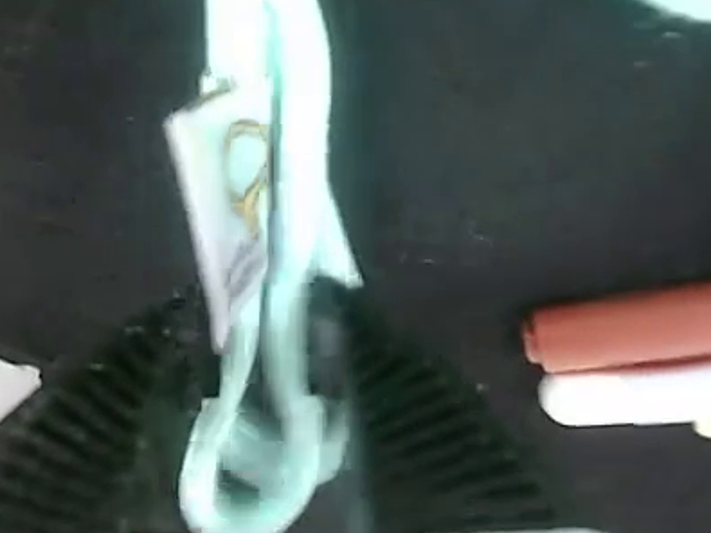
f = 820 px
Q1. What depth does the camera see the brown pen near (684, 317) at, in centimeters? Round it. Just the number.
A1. 14

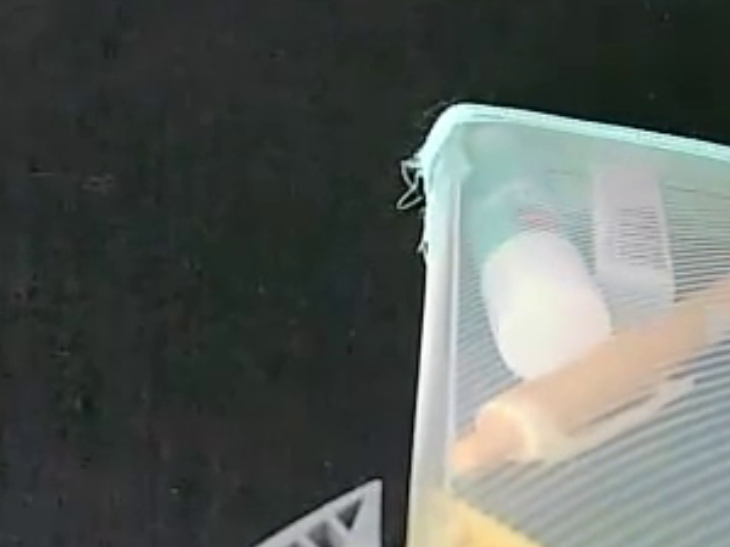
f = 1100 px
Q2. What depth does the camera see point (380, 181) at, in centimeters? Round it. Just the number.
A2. 24

